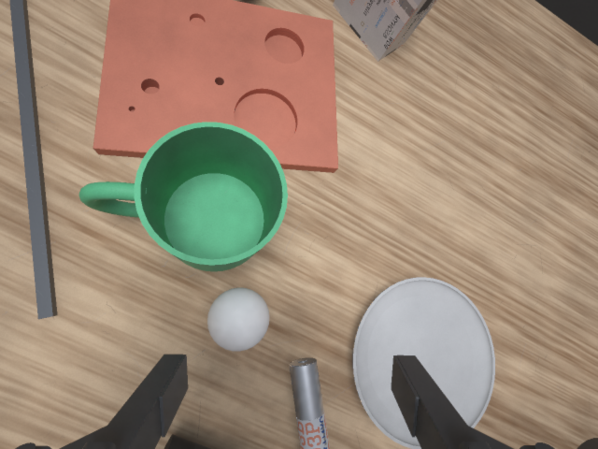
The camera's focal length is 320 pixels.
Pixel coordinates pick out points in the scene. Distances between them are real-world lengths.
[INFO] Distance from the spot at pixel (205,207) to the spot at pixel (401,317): 7.4 inches
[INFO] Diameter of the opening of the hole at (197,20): 0.5 inches
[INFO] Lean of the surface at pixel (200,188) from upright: 90 degrees
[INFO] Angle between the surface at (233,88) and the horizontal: 0 degrees
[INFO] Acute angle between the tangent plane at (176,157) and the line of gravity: 0 degrees
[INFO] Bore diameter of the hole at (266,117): 2.1 inches
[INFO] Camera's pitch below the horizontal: 72 degrees
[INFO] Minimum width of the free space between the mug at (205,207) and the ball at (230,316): 0.6 inches
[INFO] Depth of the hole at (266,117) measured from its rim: 0.3 inches
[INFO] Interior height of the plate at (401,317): 0.3 inches
